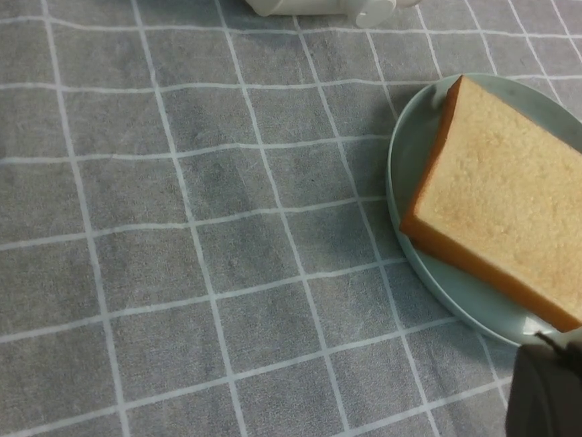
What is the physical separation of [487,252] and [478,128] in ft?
0.263

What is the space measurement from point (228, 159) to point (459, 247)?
129 mm

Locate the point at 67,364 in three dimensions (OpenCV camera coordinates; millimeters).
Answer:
(-89, 59, 247)

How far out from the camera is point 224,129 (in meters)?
0.325

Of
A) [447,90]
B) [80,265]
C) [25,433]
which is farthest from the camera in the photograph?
[447,90]

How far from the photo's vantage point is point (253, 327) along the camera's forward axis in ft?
0.935

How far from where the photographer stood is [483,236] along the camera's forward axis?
320 millimetres

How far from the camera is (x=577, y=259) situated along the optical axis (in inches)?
13.45

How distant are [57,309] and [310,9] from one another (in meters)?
0.217

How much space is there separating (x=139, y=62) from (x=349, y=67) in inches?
5.27

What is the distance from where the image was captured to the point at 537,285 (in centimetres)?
32.3

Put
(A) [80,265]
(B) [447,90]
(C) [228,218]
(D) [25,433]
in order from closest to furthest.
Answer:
(D) [25,433], (A) [80,265], (C) [228,218], (B) [447,90]

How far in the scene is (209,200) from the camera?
303 mm

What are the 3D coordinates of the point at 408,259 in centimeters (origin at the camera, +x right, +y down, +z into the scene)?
(6.4, 2.3, 32.9)

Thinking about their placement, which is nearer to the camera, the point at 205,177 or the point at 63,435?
the point at 63,435

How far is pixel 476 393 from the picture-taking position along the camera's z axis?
0.321m

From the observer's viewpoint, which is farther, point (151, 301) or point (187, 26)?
point (187, 26)

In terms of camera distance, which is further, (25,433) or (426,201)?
(426,201)

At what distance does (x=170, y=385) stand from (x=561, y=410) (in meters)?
0.198

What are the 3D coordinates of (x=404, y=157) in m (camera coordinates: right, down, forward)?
(0.067, -0.036, 0.356)

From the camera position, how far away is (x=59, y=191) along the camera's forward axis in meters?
0.275

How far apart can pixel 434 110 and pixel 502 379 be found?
0.550 feet

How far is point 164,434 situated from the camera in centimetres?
25.0
